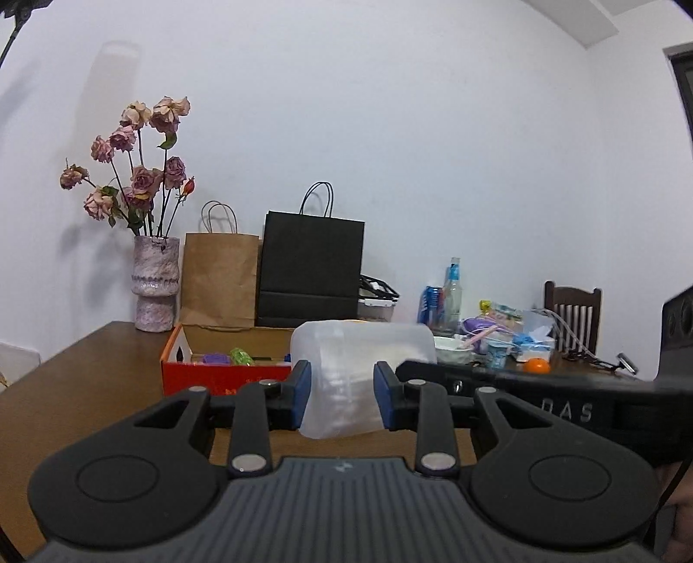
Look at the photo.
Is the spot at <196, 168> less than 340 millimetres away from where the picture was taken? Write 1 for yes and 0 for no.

0

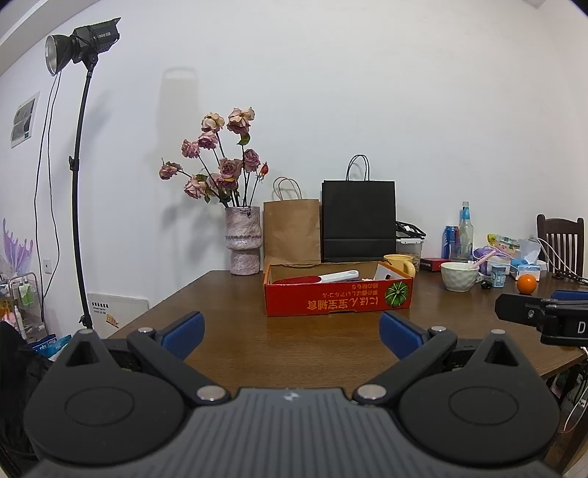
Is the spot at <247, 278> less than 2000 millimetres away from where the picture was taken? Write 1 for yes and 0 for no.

1

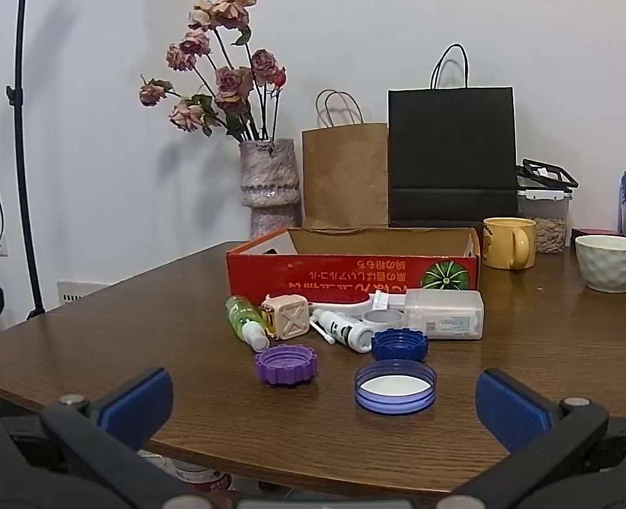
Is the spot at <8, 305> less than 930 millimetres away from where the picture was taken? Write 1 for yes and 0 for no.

0

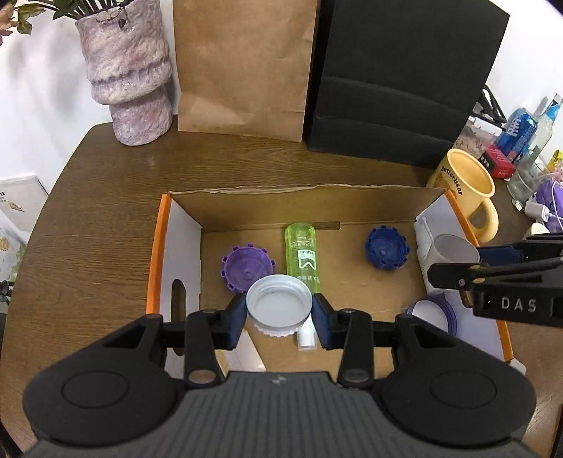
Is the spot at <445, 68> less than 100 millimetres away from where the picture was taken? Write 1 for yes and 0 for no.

0

